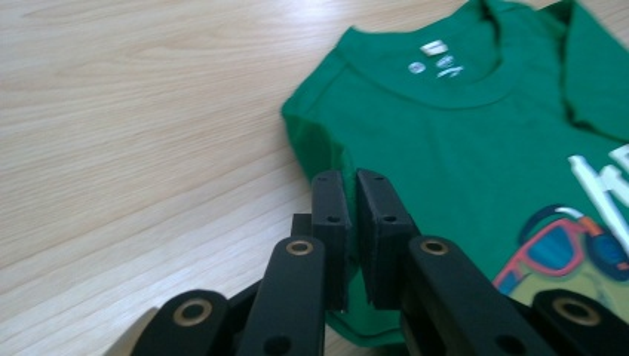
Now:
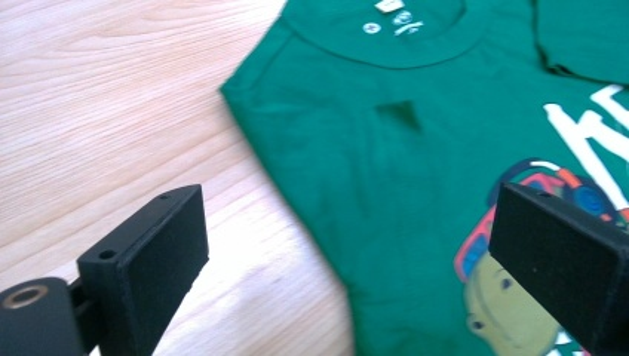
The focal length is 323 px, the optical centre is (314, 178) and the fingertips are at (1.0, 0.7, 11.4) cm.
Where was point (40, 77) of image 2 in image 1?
[110, 80]
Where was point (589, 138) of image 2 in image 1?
[610, 191]
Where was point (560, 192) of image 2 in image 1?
[581, 238]
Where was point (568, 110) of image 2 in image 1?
[591, 163]
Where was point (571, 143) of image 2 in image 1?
[593, 193]
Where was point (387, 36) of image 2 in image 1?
[431, 77]
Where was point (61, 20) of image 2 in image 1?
[132, 28]
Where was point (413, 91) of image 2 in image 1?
[452, 130]
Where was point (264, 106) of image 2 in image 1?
[319, 129]
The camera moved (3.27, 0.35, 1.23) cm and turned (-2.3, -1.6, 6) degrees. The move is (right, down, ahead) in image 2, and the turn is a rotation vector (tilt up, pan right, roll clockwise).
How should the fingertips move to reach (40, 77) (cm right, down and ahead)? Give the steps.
Match in image 1: (110, 80)
Lens distortion: small
Without the rotation = (110, 80) rotated by (2.3, 1.6, -6) degrees = (110, 89)
Shift in x = 110 - 40 = 70 px
Pixels from centre = 110 - 314 = -204 px
Depth = (focal length × move right - pixels from centre × move ahead) / shift = (323 × 3.27 - (-204) × 1.23) / 70 = (1056.21 - (-250.92)) / 70 = 1307.13 / 70 = 18.7 cm
Right of the camera ≈ -16.1 cm
Down from the camera ≈ -5.9 cm
Offset = (right, down, depth) - fingertips = (-16.1, -5.9, 18.7) - (1.0, 0.7, 11.4) = (-17.1, -6.6, 7.3) cm
Would closing now pinch that exact spot? no
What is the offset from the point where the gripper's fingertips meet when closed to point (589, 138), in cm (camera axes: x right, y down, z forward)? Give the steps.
Match in image 1: (610, 191)
Lens distortion: small
Without the rotation = (610, 191) rotated by (2.3, 1.6, -6) degrees = (626, 146)
Shift in x = 626 - 589 = 37 px
Pixels from centre = 626 - 314 = 312 px
Depth = (focal length × move right - pixels from centre × move ahead) / shift = (323 × 3.27 - 312 × 1.23) / 37 = (1056.21 - 383.76) / 37 = 672.45 / 37 = 18.2 cm
Right of the camera ≈ 15.7 cm
Down from the camera ≈ -2.3 cm
Offset = (right, down, depth) - fingertips = (15.7, -2.3, 18.2) - (1.0, 0.7, 11.4) = (14.7, -3.0, 6.8) cm
Would closing now pinch that exact spot? no
